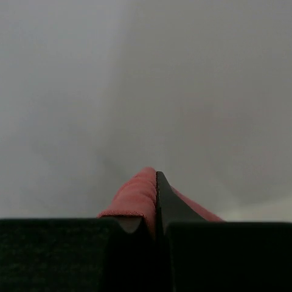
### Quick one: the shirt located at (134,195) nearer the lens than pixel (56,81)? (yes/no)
Yes

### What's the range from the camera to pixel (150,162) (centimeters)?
It's 51.7 cm away.

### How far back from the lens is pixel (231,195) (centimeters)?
57.1 cm or so.

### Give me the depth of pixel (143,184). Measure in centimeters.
12.2 cm, roughly.

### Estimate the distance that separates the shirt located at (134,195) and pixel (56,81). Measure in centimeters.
36.0 cm or so.

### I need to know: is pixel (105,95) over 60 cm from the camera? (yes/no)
No

